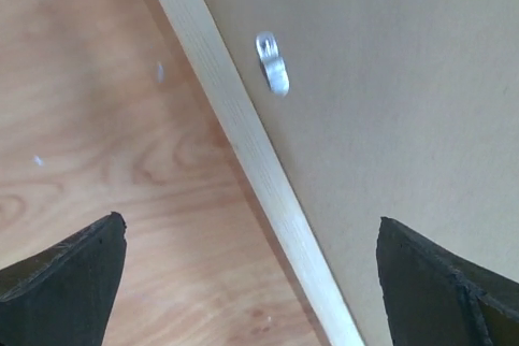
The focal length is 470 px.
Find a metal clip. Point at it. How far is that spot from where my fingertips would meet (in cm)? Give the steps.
Where the fingertips would meet: pixel (249, 227), depth ≈ 14.9 cm
Metal clip: pixel (265, 42), depth ≈ 18.5 cm
Ahead = object depth - fingertip depth = 18.5 - 14.9 = 3.6 cm
Right of the fingertips ≈ 0.6 cm
Down from the fingertips ≈ -6.9 cm
Straight-line distance = sqrt(ahead^2 + right^2 + down^2) = sqrt(3.6^2 + 0.6^2 + (-6.9)^2) = 7.8 cm
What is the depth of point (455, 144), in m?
0.20
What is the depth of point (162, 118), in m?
0.20
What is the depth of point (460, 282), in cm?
9.3
